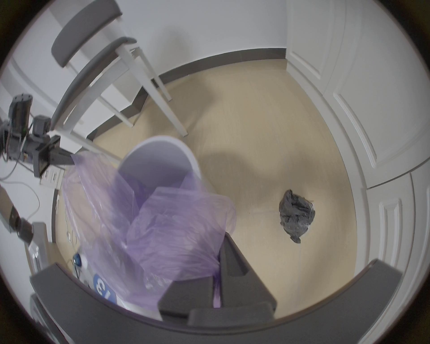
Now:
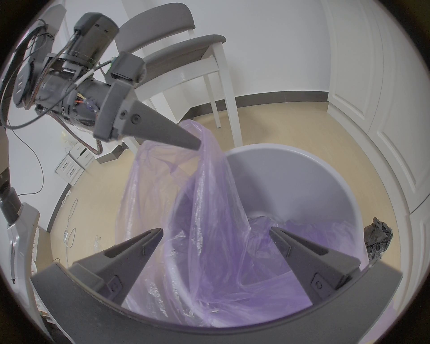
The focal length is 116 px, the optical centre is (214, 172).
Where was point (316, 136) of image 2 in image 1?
[264, 97]
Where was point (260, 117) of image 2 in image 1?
[210, 83]
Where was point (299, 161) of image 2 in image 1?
[175, 148]
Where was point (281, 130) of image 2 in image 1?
[227, 95]
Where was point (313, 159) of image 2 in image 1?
[179, 147]
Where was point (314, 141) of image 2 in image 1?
[260, 103]
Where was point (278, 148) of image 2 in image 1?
[160, 140]
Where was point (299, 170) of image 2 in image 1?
[180, 154]
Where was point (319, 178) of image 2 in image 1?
[188, 161]
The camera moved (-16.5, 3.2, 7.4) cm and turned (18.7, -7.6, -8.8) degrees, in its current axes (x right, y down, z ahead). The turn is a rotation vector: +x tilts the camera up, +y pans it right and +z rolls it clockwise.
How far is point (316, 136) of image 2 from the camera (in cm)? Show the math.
Match in image 1: (264, 97)
Lens distortion: too large to triangulate
Depth by eye ≈ 45.4 cm
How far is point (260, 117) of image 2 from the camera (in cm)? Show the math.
Match in image 1: (210, 83)
Lens distortion: too large to triangulate
Depth by eye ≈ 68.5 cm
